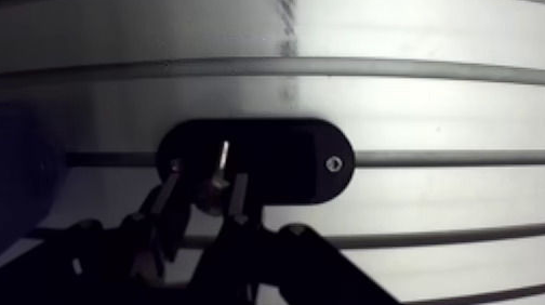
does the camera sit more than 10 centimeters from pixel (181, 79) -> yes
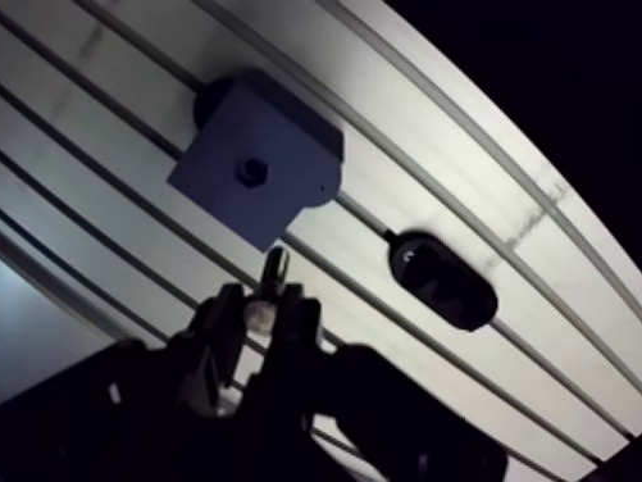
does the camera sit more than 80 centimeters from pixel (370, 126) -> no
